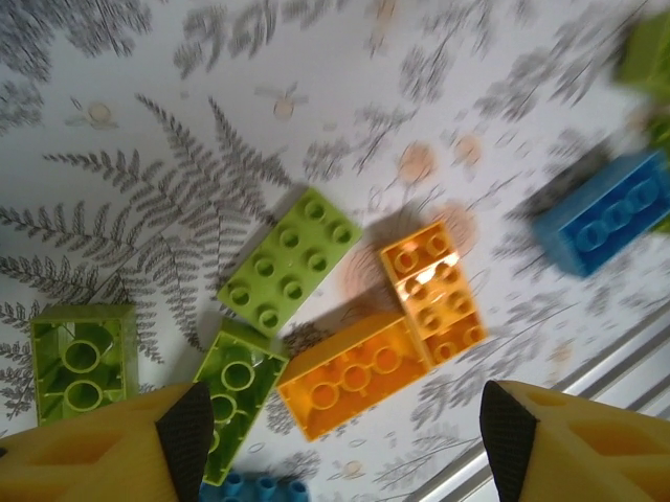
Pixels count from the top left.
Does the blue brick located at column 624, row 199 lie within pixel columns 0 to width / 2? No.
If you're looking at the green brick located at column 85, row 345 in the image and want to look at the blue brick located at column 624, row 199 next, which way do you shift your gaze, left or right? Right.
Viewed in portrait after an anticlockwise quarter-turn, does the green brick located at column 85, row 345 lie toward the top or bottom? Bottom.
